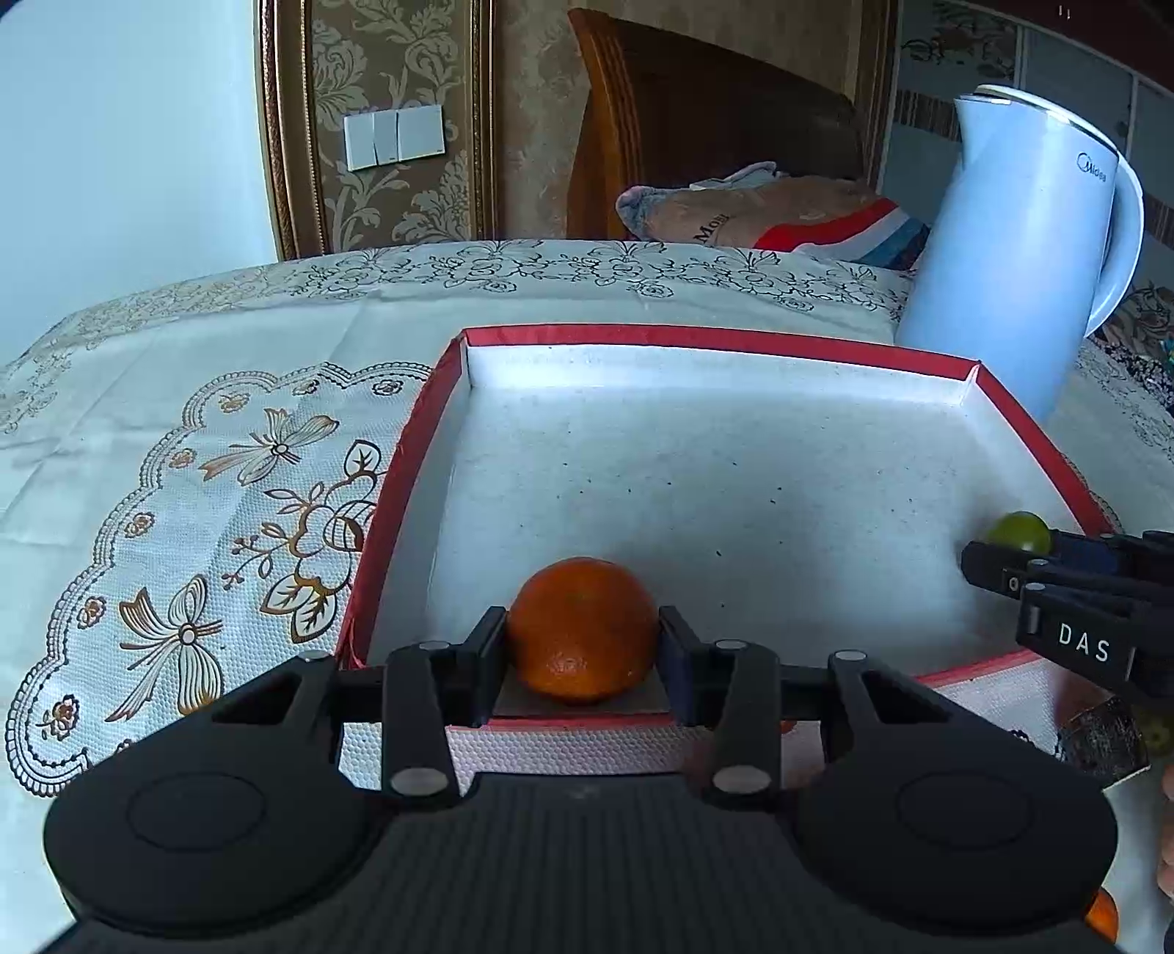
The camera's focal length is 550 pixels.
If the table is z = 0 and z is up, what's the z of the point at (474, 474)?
0.0cm
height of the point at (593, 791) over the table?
9.1cm
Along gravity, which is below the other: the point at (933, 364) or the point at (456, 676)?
The point at (933, 364)
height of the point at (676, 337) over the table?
3.2cm
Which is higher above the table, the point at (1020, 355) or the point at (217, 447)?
The point at (1020, 355)
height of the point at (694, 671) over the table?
5.9cm
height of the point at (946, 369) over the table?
3.2cm
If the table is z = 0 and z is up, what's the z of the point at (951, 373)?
2.9cm
